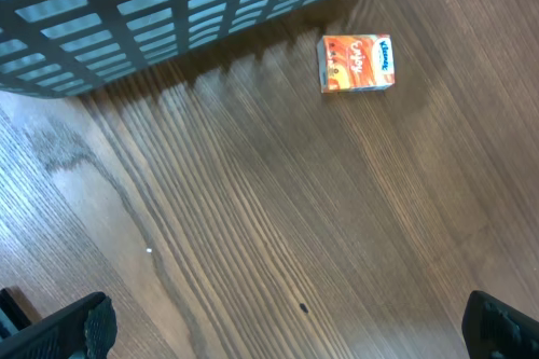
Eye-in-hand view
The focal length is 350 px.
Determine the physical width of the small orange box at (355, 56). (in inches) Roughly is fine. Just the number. 2
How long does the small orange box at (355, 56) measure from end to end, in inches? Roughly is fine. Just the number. 3
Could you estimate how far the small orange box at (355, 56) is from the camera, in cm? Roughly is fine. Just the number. 34
